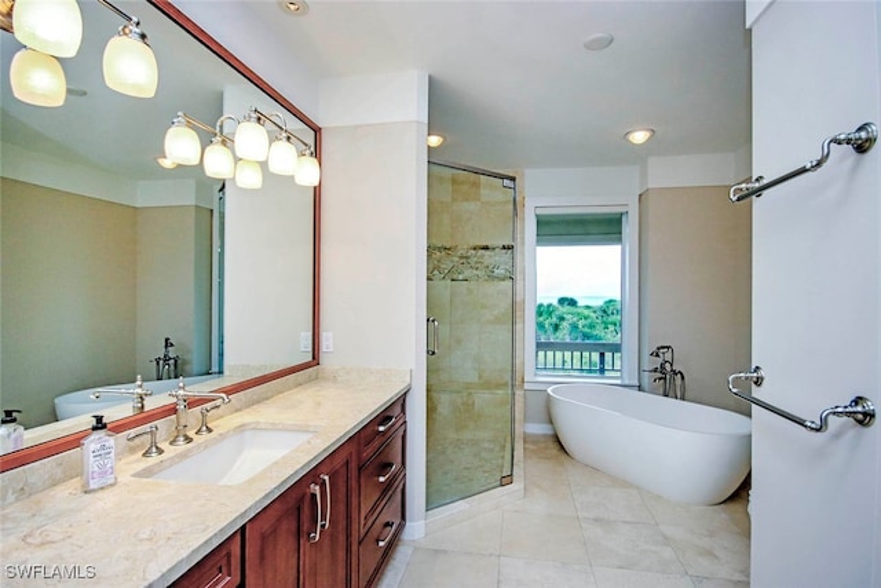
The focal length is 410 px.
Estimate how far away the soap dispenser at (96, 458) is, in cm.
100.0
